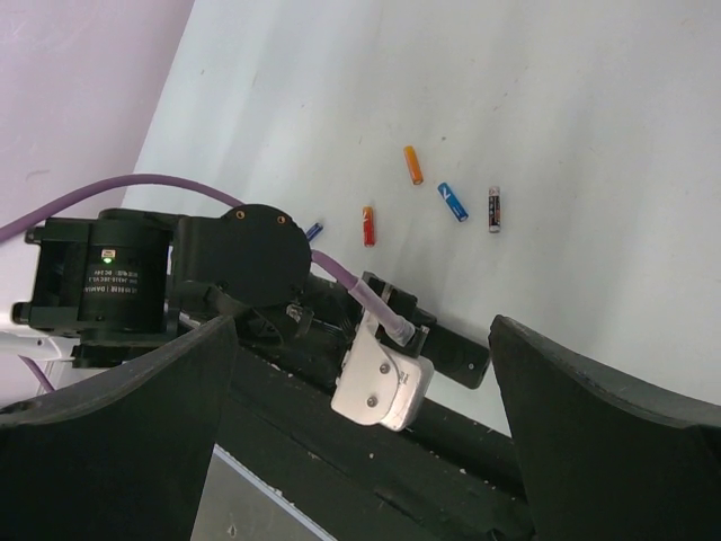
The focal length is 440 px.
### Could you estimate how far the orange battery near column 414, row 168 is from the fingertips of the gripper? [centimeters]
approx. 32.4cm

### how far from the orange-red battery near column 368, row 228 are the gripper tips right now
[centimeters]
approx. 32.2cm

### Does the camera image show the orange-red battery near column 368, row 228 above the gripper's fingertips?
yes

